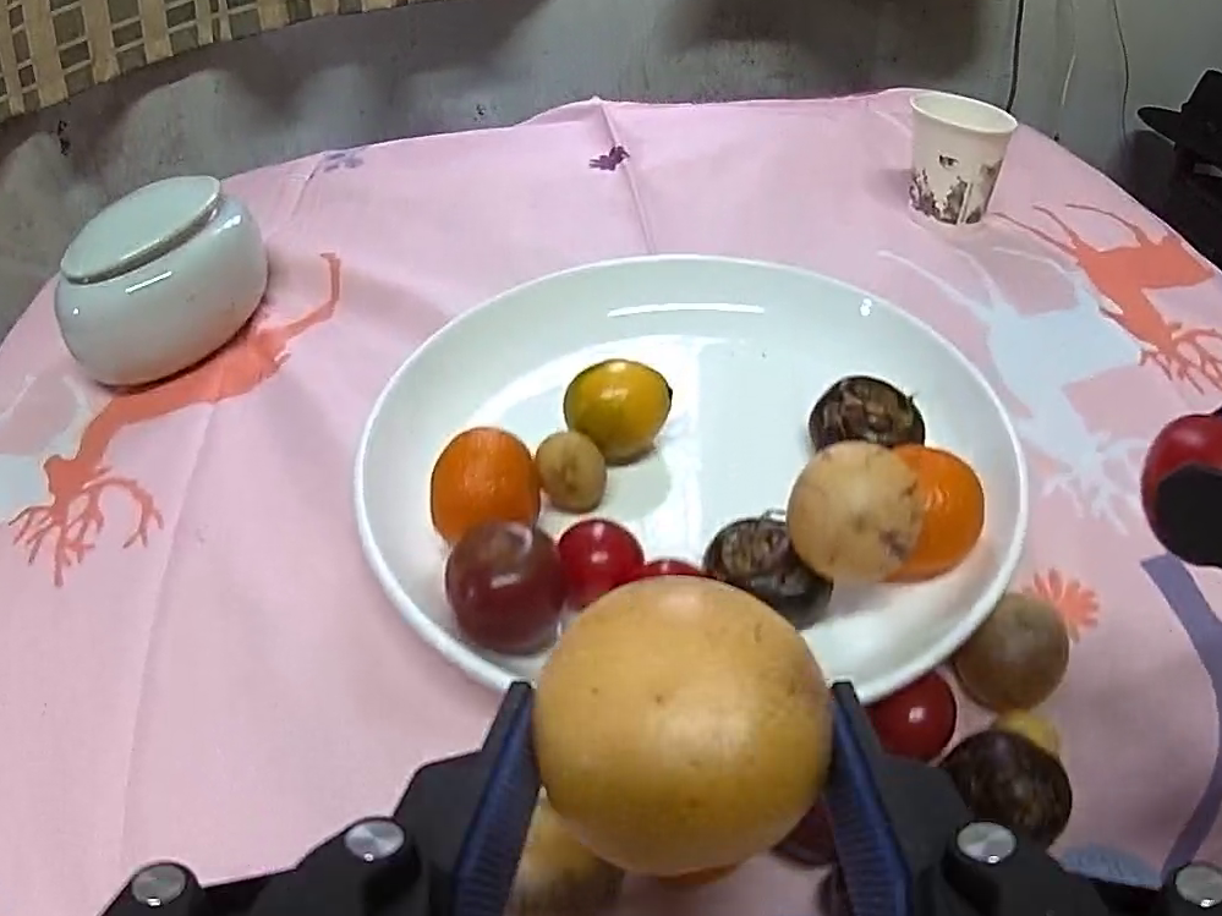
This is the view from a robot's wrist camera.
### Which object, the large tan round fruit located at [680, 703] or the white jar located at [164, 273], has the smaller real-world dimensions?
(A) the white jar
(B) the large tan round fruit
B

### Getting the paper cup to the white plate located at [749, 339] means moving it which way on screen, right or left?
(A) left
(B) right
A

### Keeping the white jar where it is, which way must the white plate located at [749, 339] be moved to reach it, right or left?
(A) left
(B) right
A

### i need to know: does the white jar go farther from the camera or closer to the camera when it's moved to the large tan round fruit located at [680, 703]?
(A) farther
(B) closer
B

